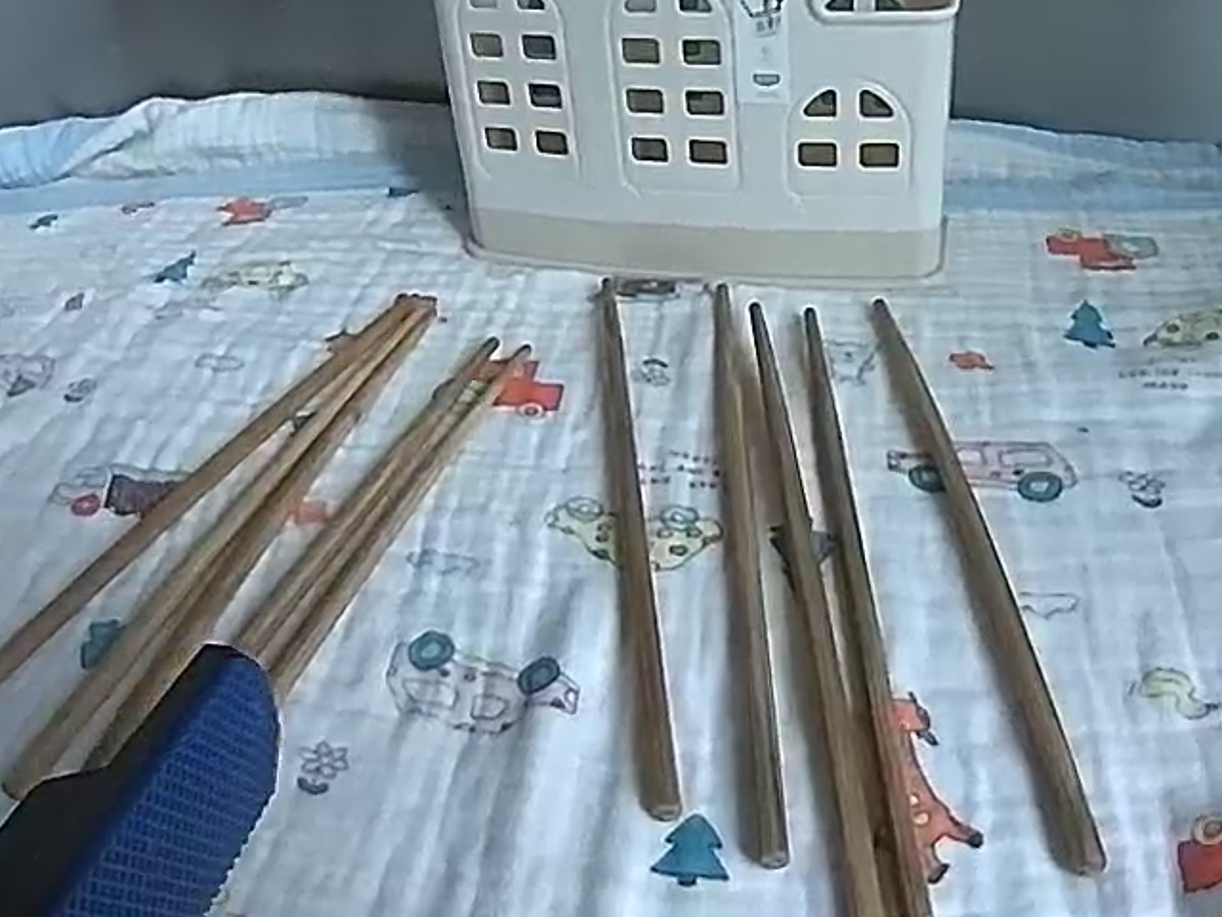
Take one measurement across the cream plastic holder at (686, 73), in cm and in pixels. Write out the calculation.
Actual size ~ 18.6 cm
Opposite edges: (448, 72), (948, 83)
Size in pixels = sqrt((948 - 448)**2 + (83 - 72)**2) = 500 px
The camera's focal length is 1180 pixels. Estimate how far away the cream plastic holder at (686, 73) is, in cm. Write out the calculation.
Depth = focal length * actual size / size in pixels = 1180 * 18.6 / 500 = 43.9 cm
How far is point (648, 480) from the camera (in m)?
0.346
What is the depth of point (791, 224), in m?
0.431
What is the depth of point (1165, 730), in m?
0.258
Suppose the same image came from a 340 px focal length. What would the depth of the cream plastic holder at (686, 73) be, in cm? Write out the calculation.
Depth = focal length * actual size / size in pixels = 340 * 18.6 / 500 = 12.6 cm
